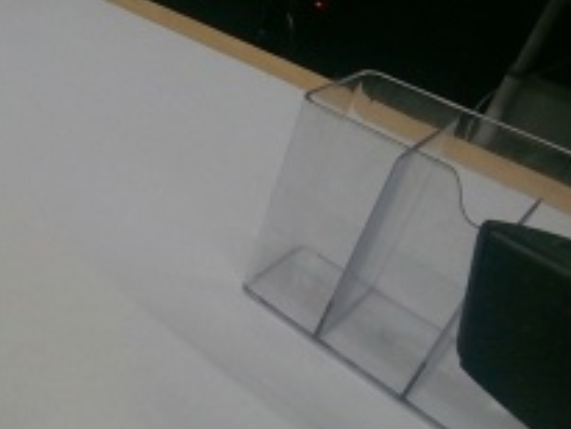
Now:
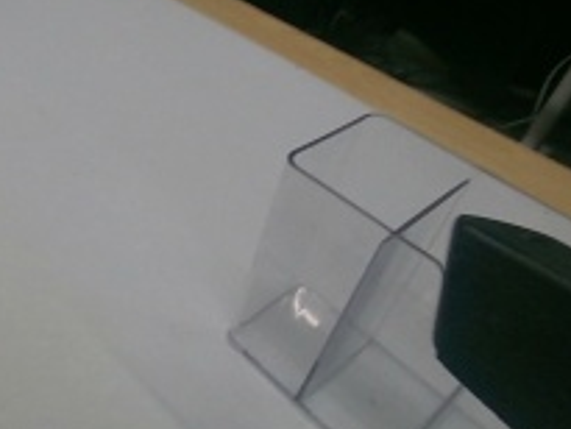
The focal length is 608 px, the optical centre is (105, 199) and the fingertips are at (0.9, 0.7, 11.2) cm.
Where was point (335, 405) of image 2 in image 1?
[350, 341]
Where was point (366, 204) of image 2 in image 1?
[380, 128]
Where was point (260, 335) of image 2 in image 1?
[273, 287]
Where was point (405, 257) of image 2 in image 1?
[414, 178]
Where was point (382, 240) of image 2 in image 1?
[397, 159]
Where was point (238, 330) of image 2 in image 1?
[252, 282]
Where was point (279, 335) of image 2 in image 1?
[291, 287]
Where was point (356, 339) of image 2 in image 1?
[359, 288]
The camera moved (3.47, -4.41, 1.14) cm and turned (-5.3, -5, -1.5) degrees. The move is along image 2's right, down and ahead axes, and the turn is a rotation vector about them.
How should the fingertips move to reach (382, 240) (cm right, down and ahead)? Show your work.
Same point in image 1: (397, 159)
Lens distortion: small
Corrected for the turn = (397, 159) rotated by (5.3, 5, 1.5) degrees = (471, 108)
Disparity in y = 108 - 240 = -132 px
Pixels from centre = 108 - 199 = -91 px
Depth = (focal length * move down - pixels from centre * move ahead) / disparity = (608 * (-4.41) - (-91) * 1.14) / (-132) = (-2681.28 - (-103.74)) / (-132) = -2577.54 / (-132) = 19.5 cm
Right of the camera = (x - centre x) * depth / focal length = (382 - 105) * 19.5 / 608 = 8.9 cm
Down from the camera = (y - centre y) * depth / focal length = (240 - 199) * 19.5 / 608 = 1.3 cm
From the fingertips = (right, down, depth) - fingertips = (8.9, 1.3, 19.5) - (0.9, 0.7, 11.2) = (8.0, 0.6, 8.3) cm
Between the fingers? no
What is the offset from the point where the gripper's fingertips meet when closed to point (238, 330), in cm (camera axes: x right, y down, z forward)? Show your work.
Same point in image 1: (252, 282)
Lens distortion: small
Corrected for the turn = (252, 282) rotated by (5.3, 5, 1.5) degrees = (306, 231)
Disparity in y = 231 - 330 = -99 px
Pixels from centre = 231 - 199 = 32 px
Depth = (focal length * move down - pixels from centre * move ahead) / disparity = (608 * (-4.41) - 32 * 1.14) / (-99) = (-2681.28 - 36.48) / (-99) = -2717.76 / (-99) = 27.5 cm
Right of the camera = (x - centre x) * depth / focal length = (238 - 105) * 27.5 / 608 = 6.0 cm
Down from the camera = (y - centre y) * depth / focal length = (330 - 199) * 27.5 / 608 = 5.9 cm
From the fingertips = (right, down, depth) - fingertips = (6.0, 5.9, 27.5) - (0.9, 0.7, 11.2) = (5.1, 5.2, 16.3) cm
Between the fingers? no
